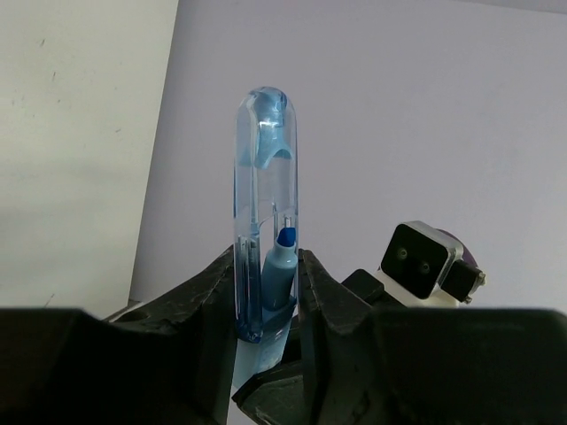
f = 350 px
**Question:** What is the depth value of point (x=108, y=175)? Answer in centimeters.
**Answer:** approx. 55 cm

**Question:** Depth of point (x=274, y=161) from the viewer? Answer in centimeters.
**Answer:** approx. 11 cm

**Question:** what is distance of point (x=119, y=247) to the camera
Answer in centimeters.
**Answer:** approx. 63 cm

